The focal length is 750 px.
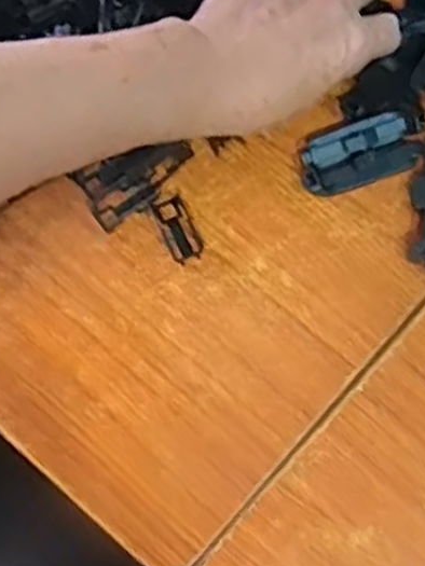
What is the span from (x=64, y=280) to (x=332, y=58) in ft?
0.64

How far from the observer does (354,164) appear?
44.9 cm

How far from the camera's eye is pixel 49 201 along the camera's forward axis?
466 mm

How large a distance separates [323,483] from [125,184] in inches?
8.20

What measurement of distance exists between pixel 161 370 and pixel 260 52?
6.97 inches

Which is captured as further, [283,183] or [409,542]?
[283,183]

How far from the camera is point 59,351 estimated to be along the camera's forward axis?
43.3 cm

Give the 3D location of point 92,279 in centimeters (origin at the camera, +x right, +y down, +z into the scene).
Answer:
(-6.9, -0.1, 44.6)

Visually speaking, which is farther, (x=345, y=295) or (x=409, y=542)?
(x=345, y=295)

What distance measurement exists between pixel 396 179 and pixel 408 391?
130 mm

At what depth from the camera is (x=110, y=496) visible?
415mm

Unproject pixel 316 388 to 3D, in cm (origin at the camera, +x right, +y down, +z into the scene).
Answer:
(5.9, 6.0, 41.7)

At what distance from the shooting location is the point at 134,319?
437mm

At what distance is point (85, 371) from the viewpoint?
429 millimetres

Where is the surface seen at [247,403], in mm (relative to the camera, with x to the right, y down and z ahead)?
(20, 69, 420)

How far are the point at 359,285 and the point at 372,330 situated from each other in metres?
0.03

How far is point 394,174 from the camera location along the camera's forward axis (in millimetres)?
453

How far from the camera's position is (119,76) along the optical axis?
1.122ft

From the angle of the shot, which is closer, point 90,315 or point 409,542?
point 409,542

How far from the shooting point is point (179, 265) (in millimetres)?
445

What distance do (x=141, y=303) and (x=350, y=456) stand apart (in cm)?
14.8
